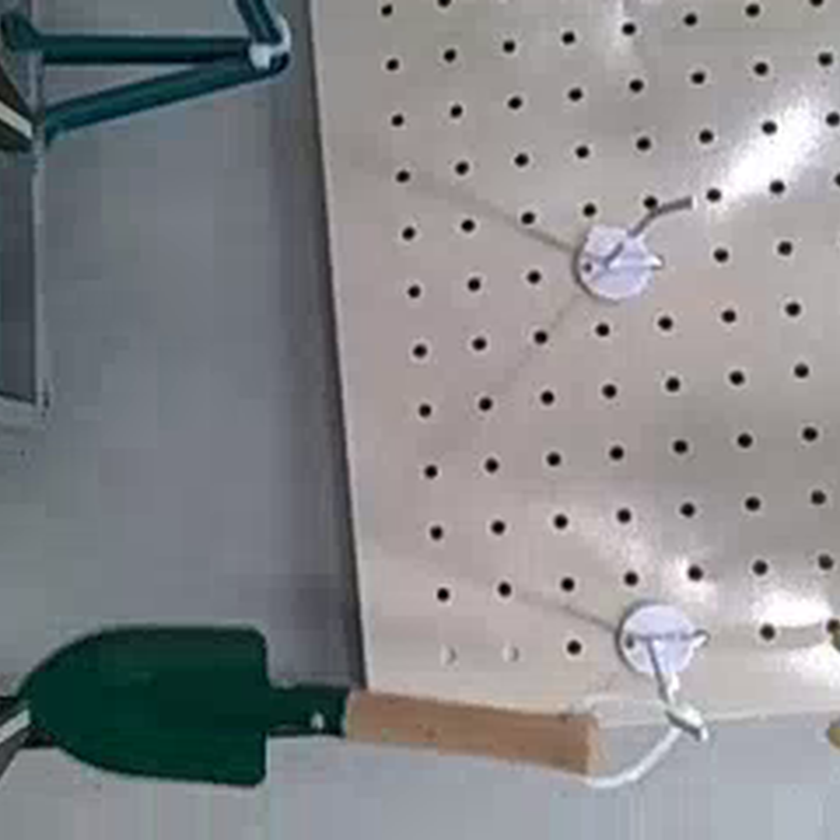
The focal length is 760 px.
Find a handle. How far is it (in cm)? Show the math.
Location: (551, 743)
Endpoints: (344, 720), (595, 746)
Size in pixels = sqrt((595 - 344)^2 + (746 - 720)^2) = 252 px
True size: about 8.8 cm
Distance = focal length * true size / size in pixels = 760 * 8.8 / 252 = 26.5 cm
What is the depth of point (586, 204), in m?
0.36
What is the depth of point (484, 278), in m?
0.36
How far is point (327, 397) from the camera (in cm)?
39.8
